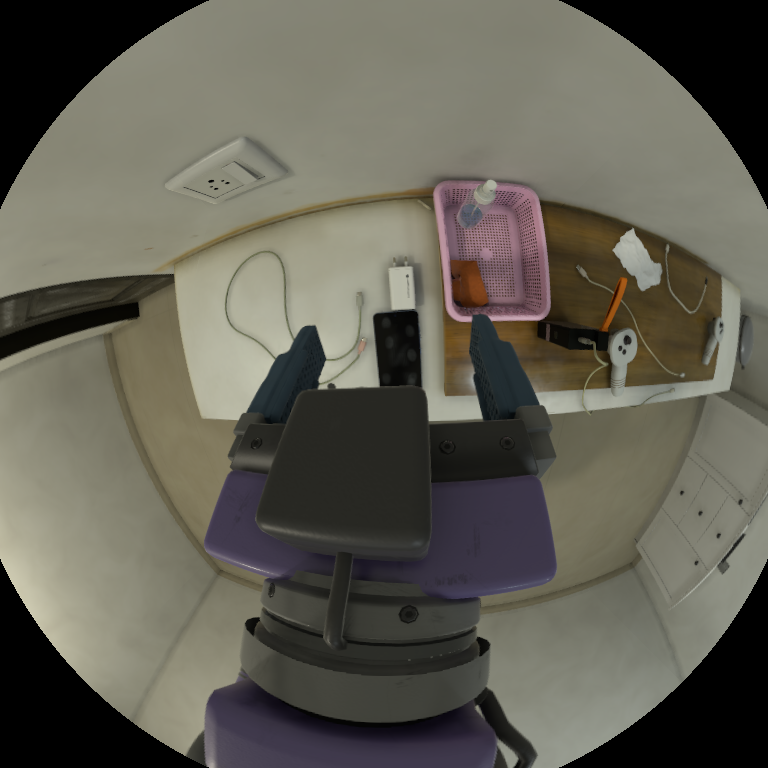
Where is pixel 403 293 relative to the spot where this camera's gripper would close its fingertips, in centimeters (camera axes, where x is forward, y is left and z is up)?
(21.8, -2.4, 11.0)

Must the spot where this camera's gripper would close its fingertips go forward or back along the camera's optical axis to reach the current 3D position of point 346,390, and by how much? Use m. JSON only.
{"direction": "back", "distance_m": 0.097}

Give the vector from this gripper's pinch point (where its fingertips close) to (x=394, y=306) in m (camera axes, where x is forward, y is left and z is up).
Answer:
(0.226, -0.010, 0.091)

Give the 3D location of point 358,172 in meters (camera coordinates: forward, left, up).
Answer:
(0.244, 0.032, 0.269)

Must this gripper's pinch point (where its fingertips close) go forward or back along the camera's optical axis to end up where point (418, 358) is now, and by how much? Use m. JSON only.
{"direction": "forward", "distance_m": 0.268}

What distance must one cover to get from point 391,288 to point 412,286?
0.107 feet

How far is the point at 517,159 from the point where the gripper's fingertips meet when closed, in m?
0.283

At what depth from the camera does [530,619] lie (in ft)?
3.935

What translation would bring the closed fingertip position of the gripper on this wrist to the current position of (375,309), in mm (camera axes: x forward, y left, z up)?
(258, 20, 95)

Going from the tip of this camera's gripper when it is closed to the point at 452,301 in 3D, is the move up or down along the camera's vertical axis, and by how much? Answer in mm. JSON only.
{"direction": "up", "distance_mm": 88}

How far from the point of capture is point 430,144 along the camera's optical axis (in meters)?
0.182

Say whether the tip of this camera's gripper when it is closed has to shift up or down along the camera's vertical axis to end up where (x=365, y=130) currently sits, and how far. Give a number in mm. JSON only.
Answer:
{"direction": "up", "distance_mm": 212}

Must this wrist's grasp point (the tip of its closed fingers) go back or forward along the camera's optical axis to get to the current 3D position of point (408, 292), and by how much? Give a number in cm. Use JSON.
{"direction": "forward", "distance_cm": 21.6}

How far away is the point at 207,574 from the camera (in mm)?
1608

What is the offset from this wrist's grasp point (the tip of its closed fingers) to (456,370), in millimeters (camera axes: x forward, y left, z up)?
(257, -115, -7)

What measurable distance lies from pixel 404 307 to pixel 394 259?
0.080 m

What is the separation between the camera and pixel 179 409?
1103 mm

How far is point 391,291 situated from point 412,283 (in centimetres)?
3.5

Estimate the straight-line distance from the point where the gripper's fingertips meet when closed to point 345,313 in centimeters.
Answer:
29.0

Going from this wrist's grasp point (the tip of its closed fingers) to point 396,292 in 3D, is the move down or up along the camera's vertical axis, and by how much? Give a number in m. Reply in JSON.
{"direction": "up", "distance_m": 0.111}
